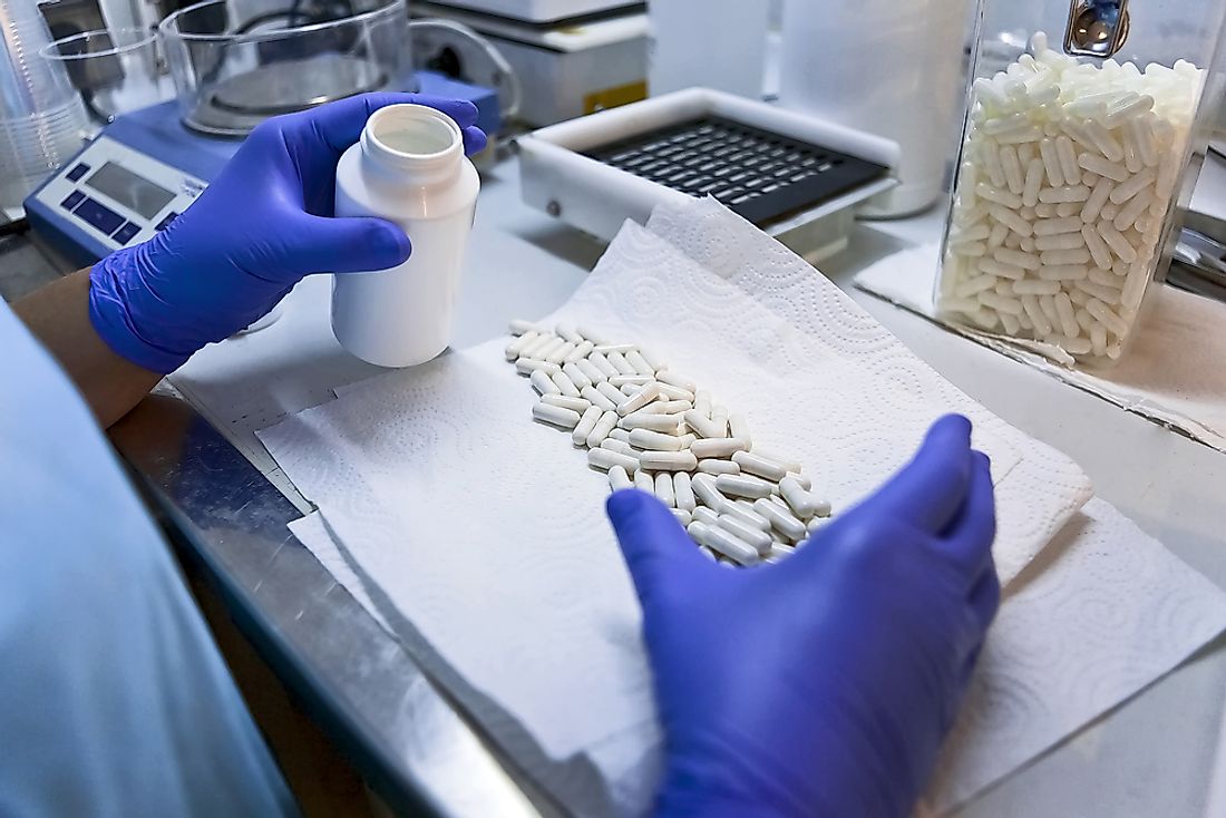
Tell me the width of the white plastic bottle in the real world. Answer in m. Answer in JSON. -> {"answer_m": 0.054}
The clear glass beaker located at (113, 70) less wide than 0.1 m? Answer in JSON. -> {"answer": true}
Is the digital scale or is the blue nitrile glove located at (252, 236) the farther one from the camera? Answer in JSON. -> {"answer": "digital scale"}
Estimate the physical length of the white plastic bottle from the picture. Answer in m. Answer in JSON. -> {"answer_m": 0.107}
